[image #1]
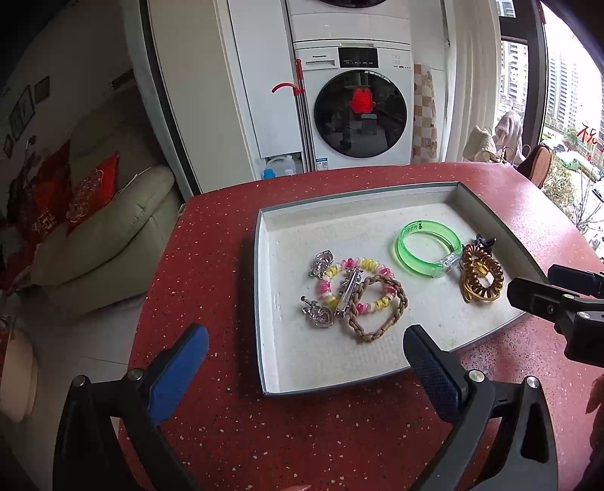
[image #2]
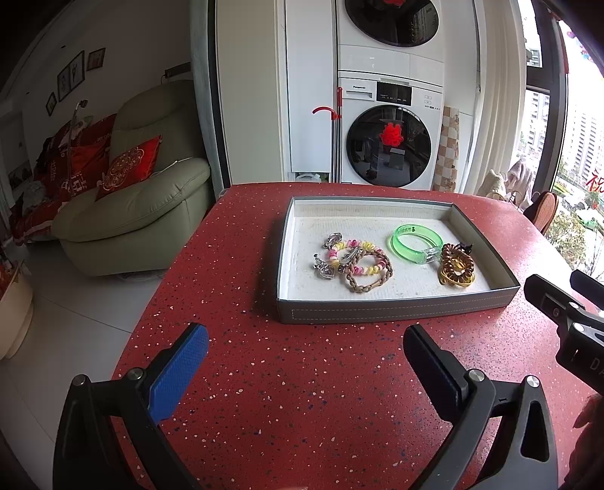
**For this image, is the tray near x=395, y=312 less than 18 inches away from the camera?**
Yep.

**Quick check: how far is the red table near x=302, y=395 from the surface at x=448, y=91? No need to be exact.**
Approximately 65 inches.

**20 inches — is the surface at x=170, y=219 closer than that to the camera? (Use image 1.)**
Nope.

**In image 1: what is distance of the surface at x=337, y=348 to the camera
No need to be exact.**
It's 7 inches away.

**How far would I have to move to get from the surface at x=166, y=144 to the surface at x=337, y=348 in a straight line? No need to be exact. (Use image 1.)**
It's about 39 inches.

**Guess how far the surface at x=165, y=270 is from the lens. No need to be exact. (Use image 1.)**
Estimated at 11 inches.

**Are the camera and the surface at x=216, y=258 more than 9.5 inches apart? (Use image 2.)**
Yep.

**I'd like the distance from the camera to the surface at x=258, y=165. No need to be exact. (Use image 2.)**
About 39 inches.

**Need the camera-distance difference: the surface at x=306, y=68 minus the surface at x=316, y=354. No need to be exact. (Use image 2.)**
Roughly 28 inches farther from the camera.

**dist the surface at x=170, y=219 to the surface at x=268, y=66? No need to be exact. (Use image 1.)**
That's roughly 33 inches.

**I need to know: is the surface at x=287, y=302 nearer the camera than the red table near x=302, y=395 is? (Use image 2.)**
Nope.

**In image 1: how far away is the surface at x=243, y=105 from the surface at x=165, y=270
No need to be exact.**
Best guess: 35 inches.

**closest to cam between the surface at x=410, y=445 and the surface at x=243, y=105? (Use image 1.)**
the surface at x=410, y=445

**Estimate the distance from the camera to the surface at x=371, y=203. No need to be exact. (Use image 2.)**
Approximately 14 inches.

